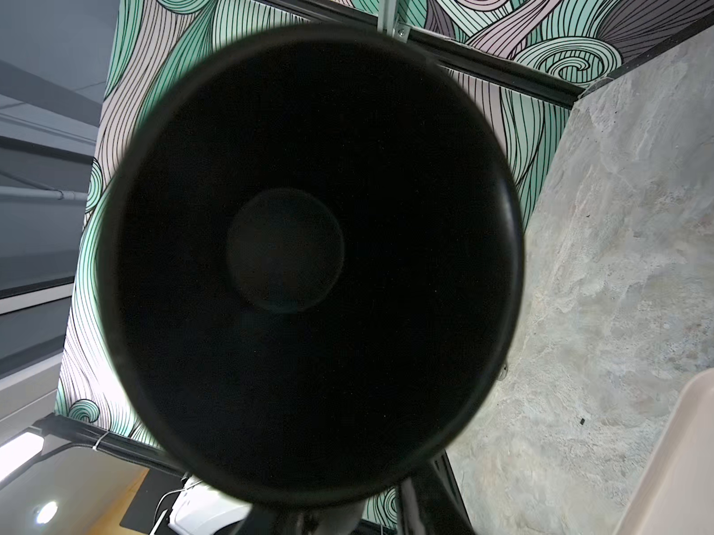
Where along the depth axis is the spot at [695, 200], counting from the camera? A rough figure will do.
=> 12 inches.
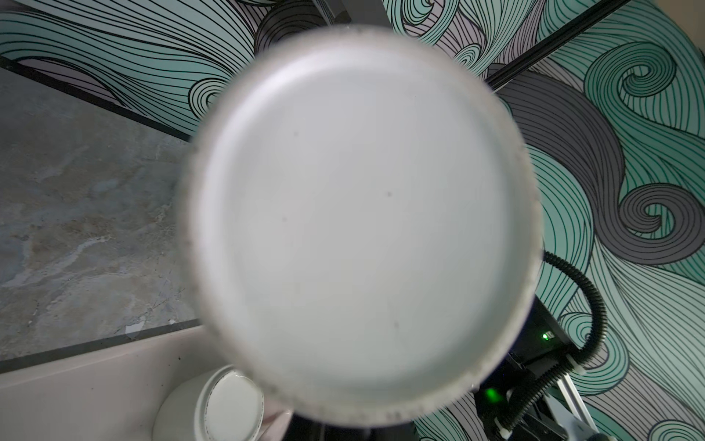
Where along the depth axis is the spot at [203, 81], counting from the camera? A rough figure will do.
=> 17 inches.
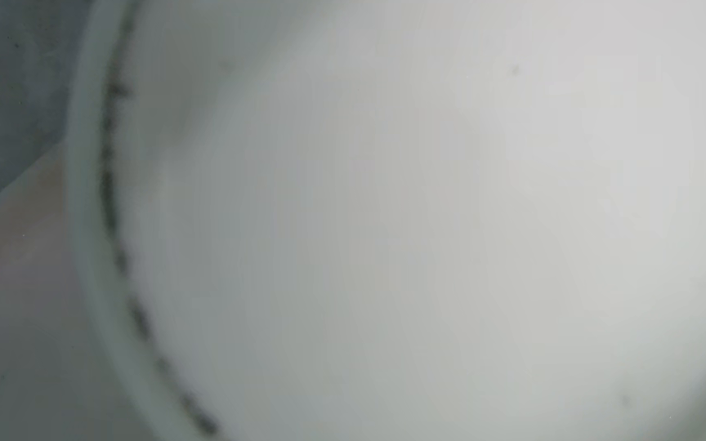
Where along the depth axis is the spot at [11, 134], counting from the camera? A rough figure will do.
=> 6 inches.
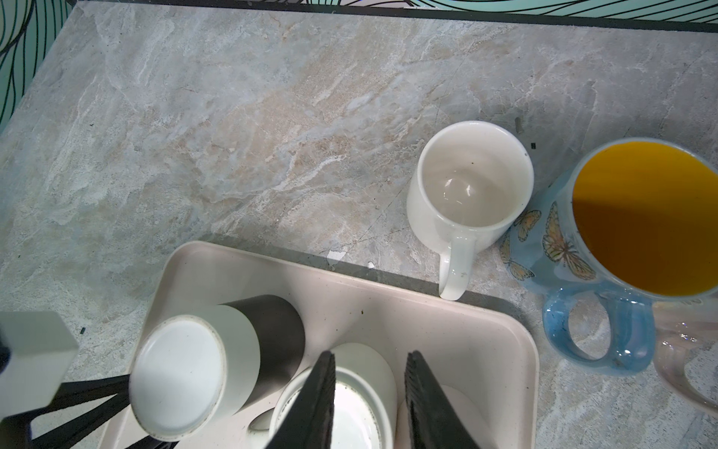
Where along the depth axis is the spot at [400, 34], counting from the camera? A rough figure will do.
=> 13 inches.
